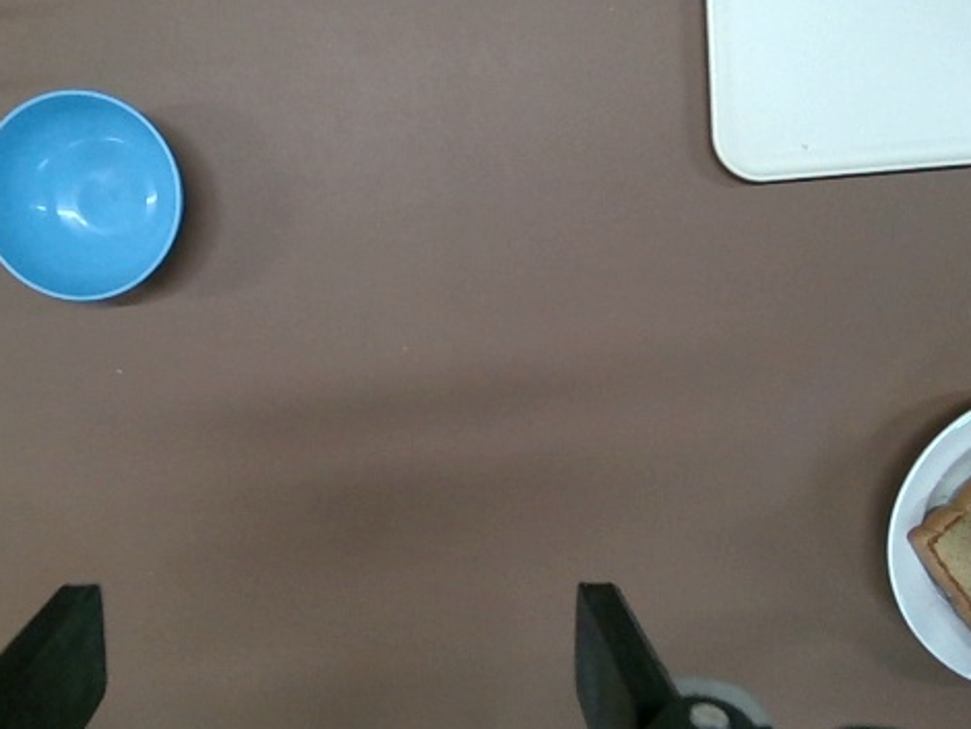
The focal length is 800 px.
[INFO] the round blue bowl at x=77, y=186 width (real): 13.1 cm
